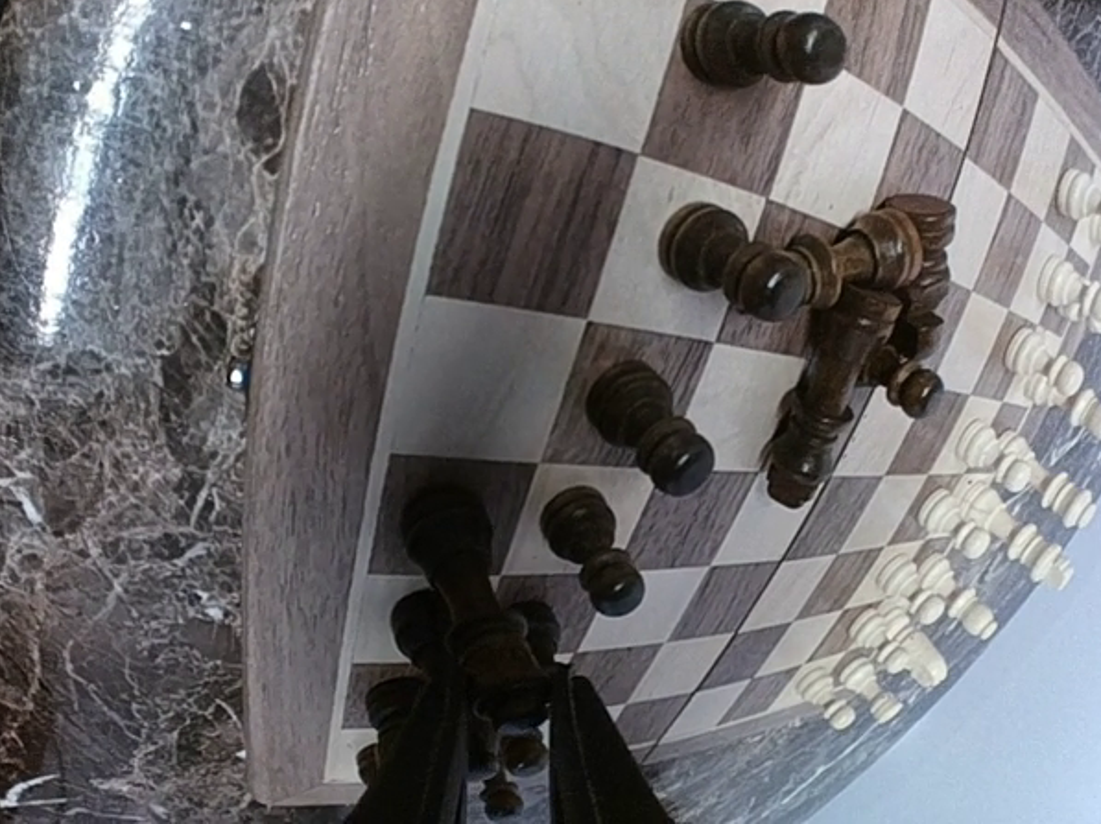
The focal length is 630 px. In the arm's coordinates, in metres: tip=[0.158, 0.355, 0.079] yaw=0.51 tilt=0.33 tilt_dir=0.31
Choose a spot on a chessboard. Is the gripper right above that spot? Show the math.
Chessboard: pixel (583, 133)
Where the gripper would land: (446, 545)
Error right in the image ≈ 0.026 m
Error up in the image ≈ 0.079 m
Image right, in the arm's axes = (cos(yaw), sin(yaw)) = (cos(0.51), sin(0.51)) = (0.873, 0.488)
Image up, in the arm's axes = (-sin(yaw), cos(yaw)) = (-0.488, 0.873)
Move = error right × image right + error up × image up = 0.026 × (0.873, 0.488) + 0.079 × (-0.488, 0.873) = (-0.016, 0.082) m
Target = tip + move = (0.158, 0.355) + (-0.016, 0.082) = (0.142, 0.437) m
Distance to move = √((-0.016)² + 0.082²) = 0.084 m
Lined up (within 0.02 m)? 0.084 ≥ 0.02, so no
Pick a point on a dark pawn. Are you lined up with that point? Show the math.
Dark pawn: pixel (734, 45)
Where the gripper would land: (446, 545)
Error right in the image ≈ 0.047 m
Error up in the image ≈ 0.095 m
Image right, in the arm's axes = (cos(yaw), sin(yaw)) = (cos(0.51), sin(0.51)) = (0.873, 0.488)
Image up, in the arm's axes = (-sin(yaw), cos(yaw)) = (-0.488, 0.873)
Move = error right × image right + error up × image up = 0.047 × (0.873, 0.488) + 0.095 × (-0.488, 0.873) = (-0.005, 0.106) m
Target = tip + move = (0.158, 0.355) + (-0.005, 0.106) = (0.153, 0.461) m
Distance to move = √((-0.005)² + 0.106²) = 0.106 m
Lined up (within 0.02 m)? 0.106 ≥ 0.02, so no
